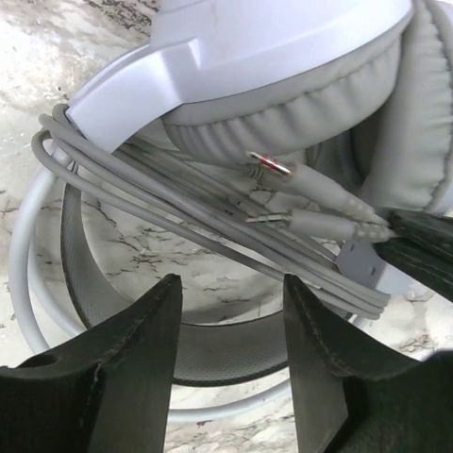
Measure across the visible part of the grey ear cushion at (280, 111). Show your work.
True size ≈ 7.5 cm
Opposite edges: (183, 150), (397, 65)
Apparent size = √((397 - 183)² + (150 - 65)²) = 230 px
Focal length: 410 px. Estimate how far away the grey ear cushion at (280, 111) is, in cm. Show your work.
Distance from the camera = focal length · true size / apparent size = 410 · 7.5 / 230 = 13.4 cm
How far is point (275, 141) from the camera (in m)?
0.13
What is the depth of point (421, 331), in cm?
30.4
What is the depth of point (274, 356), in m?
0.21
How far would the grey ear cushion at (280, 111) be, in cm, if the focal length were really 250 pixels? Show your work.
Distance from the camera = focal length · true size / apparent size = 250 · 7.5 / 230 = 8.2 cm
